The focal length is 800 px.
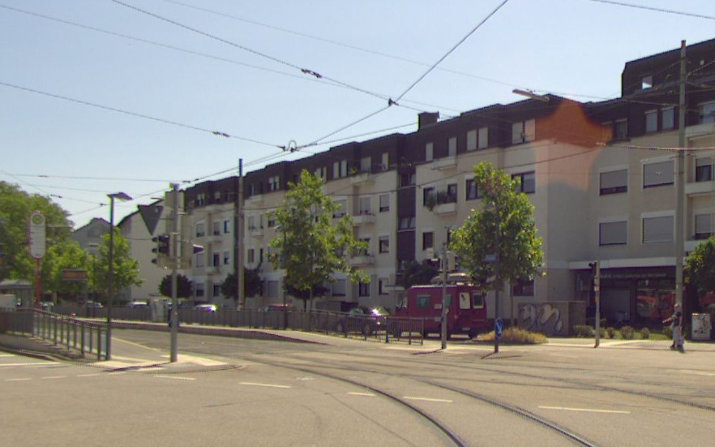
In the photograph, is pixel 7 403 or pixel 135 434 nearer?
pixel 135 434

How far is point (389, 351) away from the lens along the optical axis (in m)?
24.9

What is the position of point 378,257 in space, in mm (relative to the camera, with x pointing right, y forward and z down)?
(1512, 55826, 2255)

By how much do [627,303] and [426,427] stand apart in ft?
116

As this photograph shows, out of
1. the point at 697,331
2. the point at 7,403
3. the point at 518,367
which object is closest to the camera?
the point at 7,403

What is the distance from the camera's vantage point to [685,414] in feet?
34.5

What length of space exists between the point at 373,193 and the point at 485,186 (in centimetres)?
2303

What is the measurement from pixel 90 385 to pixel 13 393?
4.90 ft

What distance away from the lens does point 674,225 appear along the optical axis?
39.5 m

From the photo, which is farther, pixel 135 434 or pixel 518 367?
pixel 518 367

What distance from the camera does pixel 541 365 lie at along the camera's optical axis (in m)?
19.2

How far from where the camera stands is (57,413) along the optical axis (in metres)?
11.7

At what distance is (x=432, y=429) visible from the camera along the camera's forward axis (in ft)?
31.3

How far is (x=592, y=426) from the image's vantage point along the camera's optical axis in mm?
9473

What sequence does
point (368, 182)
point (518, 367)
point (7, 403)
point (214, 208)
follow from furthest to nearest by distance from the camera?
point (214, 208)
point (368, 182)
point (518, 367)
point (7, 403)

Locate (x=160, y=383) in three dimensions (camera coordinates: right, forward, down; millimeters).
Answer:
(-3714, 15842, 2951)

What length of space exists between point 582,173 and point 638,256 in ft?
23.5

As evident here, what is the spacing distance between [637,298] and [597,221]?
17.1ft

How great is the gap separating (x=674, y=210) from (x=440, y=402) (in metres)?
31.5

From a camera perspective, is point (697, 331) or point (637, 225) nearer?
point (697, 331)

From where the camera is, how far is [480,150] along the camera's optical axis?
154 feet

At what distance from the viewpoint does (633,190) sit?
137 feet

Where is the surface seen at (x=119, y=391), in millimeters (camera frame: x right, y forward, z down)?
(-4089, 14532, 2834)
